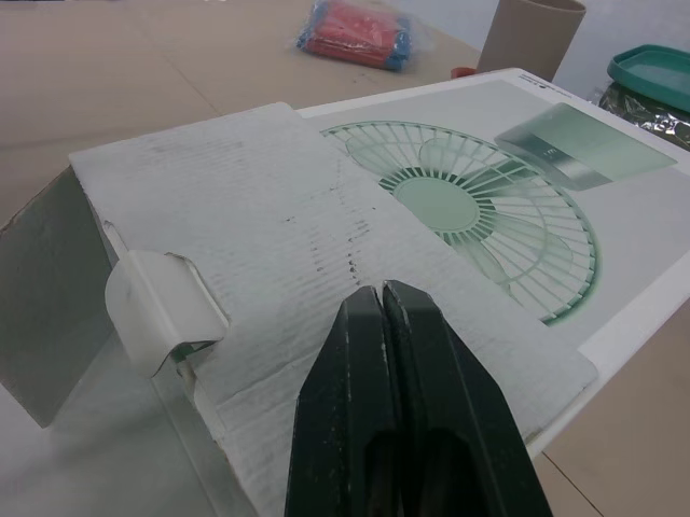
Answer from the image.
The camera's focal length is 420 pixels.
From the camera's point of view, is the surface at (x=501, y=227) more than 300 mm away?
No
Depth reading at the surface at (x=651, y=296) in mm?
I'd estimate 127 mm.
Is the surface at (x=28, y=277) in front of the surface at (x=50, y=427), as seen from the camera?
Yes
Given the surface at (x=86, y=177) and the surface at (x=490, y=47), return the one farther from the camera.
The more distant is the surface at (x=490, y=47).
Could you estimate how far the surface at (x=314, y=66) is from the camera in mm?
Somewhere near 422 mm.
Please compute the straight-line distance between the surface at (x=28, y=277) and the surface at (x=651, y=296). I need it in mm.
Straight line: 194 mm.
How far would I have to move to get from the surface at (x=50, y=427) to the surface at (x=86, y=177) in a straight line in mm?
It's about 97 mm.
